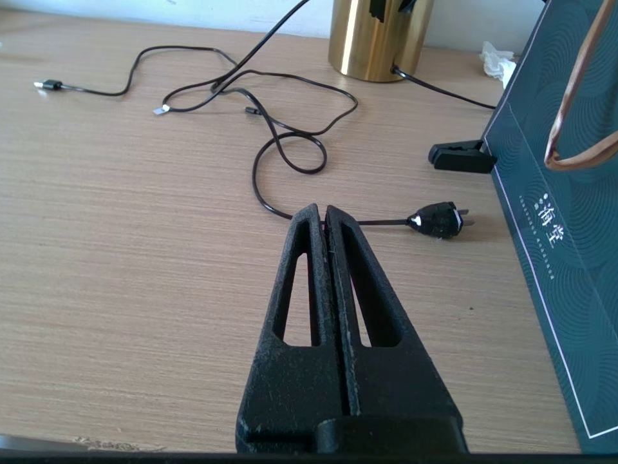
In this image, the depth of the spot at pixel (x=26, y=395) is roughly 25 centimeters.
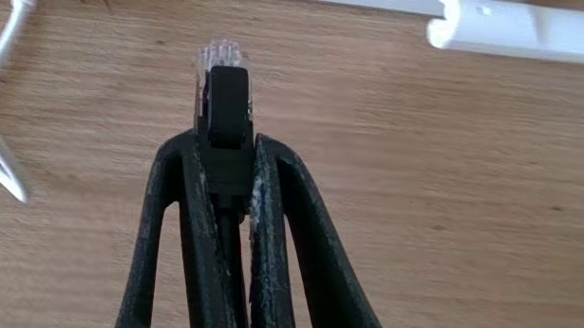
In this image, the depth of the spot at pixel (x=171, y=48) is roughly 18 centimeters.
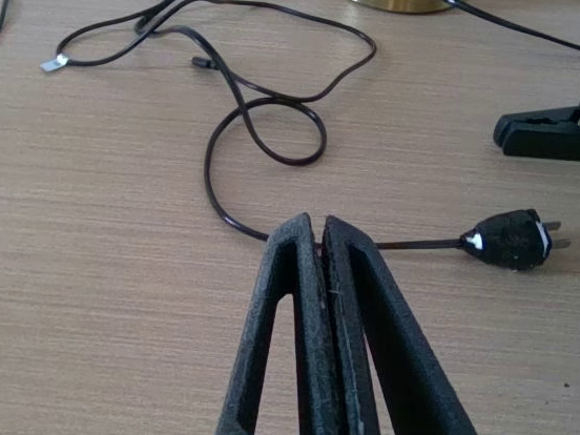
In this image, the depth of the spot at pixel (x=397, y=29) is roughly 52 centimeters.
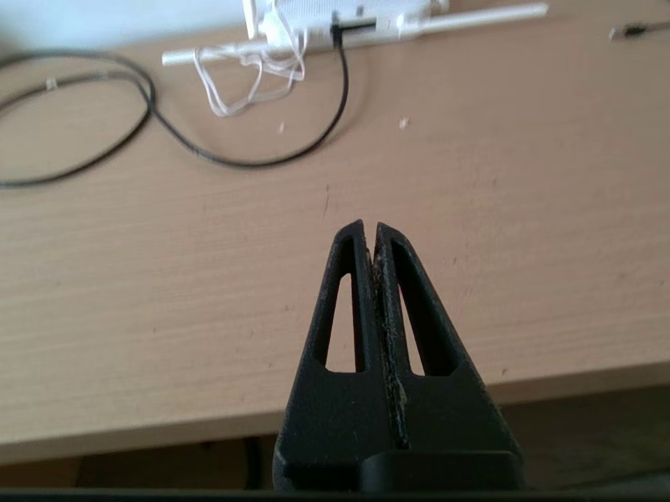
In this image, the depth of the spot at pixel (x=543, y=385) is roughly 29 centimeters.
